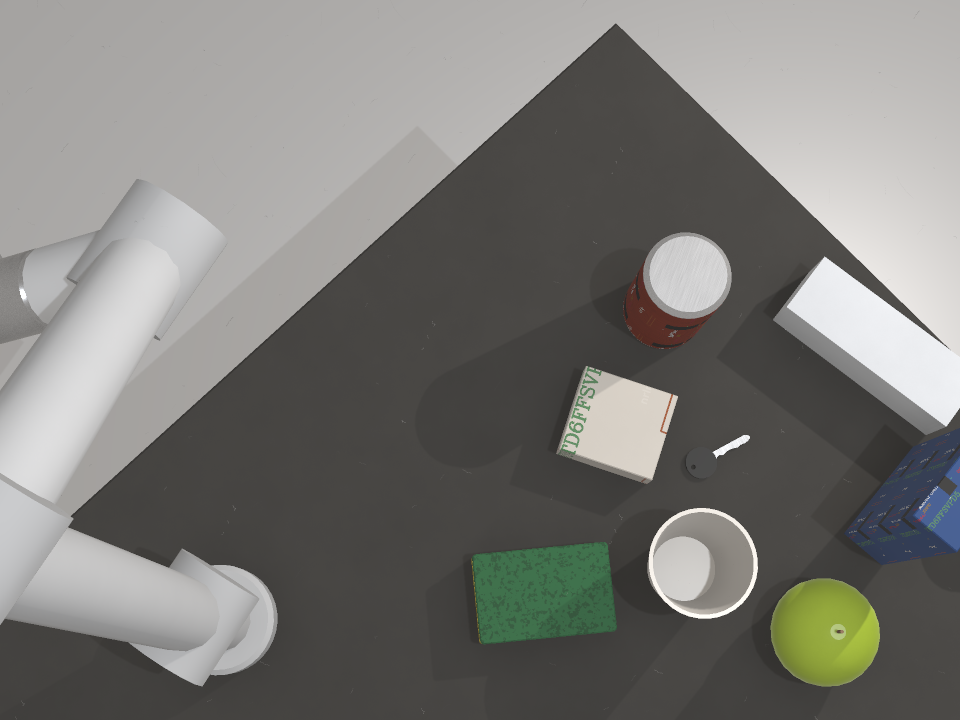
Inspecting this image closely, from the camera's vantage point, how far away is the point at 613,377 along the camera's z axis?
114.8 centimetres

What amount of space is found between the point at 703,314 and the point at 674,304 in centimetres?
2.3

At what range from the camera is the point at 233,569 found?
1106 mm

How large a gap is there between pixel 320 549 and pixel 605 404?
9.95 inches

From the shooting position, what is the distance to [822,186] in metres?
2.085

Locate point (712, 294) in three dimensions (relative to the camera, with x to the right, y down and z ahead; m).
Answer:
(0.172, -0.048, 1.069)

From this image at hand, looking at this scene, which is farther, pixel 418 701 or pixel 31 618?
pixel 418 701

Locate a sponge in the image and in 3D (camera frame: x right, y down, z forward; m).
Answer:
(543, 593), at (0.049, 0.180, 1.118)

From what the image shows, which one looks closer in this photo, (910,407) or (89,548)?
(89,548)

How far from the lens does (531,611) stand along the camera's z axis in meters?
1.115

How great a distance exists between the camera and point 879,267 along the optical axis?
6.774ft

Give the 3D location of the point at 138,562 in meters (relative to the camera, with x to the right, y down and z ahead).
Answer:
(-0.186, 0.110, 0.788)

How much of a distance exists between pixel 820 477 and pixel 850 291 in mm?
152

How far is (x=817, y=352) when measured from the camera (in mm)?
1186

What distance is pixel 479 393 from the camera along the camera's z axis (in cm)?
117.2

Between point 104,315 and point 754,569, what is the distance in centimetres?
54.6

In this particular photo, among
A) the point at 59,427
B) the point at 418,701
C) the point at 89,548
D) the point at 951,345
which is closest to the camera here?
the point at 59,427

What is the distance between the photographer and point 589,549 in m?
1.125
